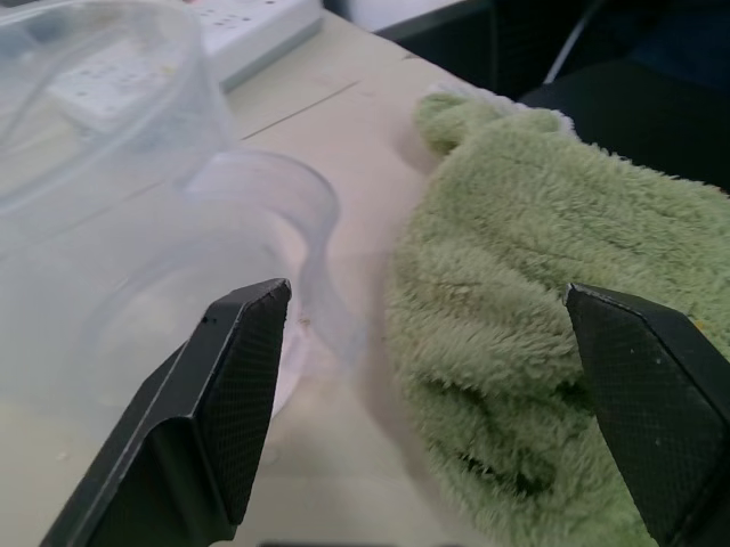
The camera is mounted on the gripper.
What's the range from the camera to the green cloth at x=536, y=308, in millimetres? 100 mm
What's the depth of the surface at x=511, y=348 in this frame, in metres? 0.098 m
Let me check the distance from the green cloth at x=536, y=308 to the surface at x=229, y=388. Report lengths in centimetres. 6.8 cm
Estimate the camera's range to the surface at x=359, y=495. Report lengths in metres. 0.119 m
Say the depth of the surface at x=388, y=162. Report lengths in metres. 0.205 m
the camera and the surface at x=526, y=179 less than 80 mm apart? no
